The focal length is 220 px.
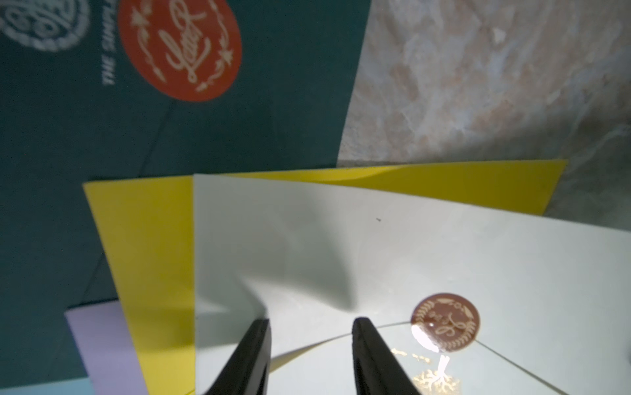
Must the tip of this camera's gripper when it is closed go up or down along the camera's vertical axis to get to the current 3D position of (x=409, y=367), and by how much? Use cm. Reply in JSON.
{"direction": "down", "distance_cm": 3.9}

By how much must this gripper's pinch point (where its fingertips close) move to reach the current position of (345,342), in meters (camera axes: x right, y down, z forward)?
(0.018, 0.020, 0.022)

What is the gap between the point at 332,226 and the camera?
0.101 m

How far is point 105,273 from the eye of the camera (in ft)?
0.278

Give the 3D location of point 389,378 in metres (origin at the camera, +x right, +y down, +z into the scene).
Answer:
(0.022, 0.046, 0.061)

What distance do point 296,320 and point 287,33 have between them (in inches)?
4.38

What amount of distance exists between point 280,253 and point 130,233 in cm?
5.7

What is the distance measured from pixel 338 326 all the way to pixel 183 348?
0.074m

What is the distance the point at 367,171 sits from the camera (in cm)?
9.7

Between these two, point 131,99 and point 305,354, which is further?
point 305,354

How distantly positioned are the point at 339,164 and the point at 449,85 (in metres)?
0.056

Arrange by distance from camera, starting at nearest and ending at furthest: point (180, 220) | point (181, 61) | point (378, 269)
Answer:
point (181, 61) → point (180, 220) → point (378, 269)

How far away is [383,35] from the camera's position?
7.9 cm

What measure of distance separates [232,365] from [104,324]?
2.62 inches

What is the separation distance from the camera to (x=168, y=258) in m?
0.091

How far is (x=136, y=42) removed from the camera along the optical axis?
0.212 ft

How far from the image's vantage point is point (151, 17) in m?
0.064

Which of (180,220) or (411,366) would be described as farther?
(411,366)

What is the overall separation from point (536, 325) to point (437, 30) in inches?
5.63

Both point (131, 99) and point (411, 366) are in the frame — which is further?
point (411, 366)

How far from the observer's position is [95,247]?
80 mm

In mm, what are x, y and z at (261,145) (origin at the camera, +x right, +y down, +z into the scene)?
(-18, -19, 82)

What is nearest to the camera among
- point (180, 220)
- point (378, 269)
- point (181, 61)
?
point (181, 61)

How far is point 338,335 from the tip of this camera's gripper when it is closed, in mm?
30

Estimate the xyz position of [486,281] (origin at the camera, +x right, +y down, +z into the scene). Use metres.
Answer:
(0.087, 0.037, 0.110)

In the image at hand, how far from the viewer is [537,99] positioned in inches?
4.30

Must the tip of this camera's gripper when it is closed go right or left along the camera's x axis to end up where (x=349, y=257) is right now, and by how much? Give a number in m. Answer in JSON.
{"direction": "right", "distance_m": 0.018}
